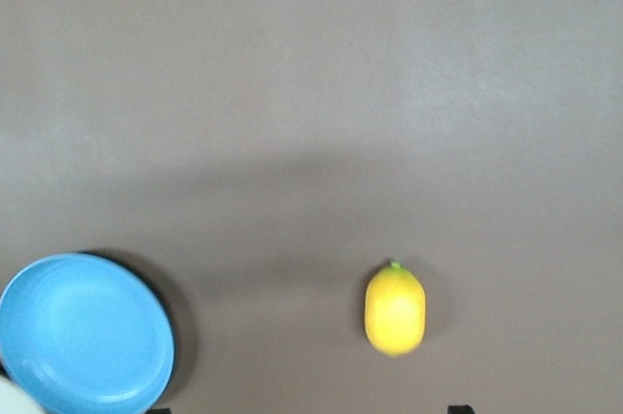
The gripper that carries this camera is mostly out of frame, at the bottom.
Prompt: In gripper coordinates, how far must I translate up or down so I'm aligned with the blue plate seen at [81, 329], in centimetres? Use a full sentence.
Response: The up/down move of the end effector in its own frame that lines it up with the blue plate seen at [81, 329] is 7.5 centimetres down.

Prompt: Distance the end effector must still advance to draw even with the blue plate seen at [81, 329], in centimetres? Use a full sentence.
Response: The axial distance from the jaws to the blue plate seen at [81, 329] is 34.5 centimetres.

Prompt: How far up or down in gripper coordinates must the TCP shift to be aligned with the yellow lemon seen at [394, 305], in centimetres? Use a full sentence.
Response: In the gripper's frame, the vertical correction needed to align with the yellow lemon seen at [394, 305] is 2.8 centimetres down.

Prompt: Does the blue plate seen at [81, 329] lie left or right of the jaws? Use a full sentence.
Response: Compared with the jaws, the blue plate seen at [81, 329] is off to the left.

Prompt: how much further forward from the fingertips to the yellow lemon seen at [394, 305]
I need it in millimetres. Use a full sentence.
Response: The yellow lemon seen at [394, 305] lies ahead of the gripper tips, along the gripper axis, by 265 millimetres.

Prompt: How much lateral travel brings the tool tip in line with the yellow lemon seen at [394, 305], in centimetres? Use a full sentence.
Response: With respect to the gripper tips, the lateral displacement of the yellow lemon seen at [394, 305] is 6.1 centimetres to the right.

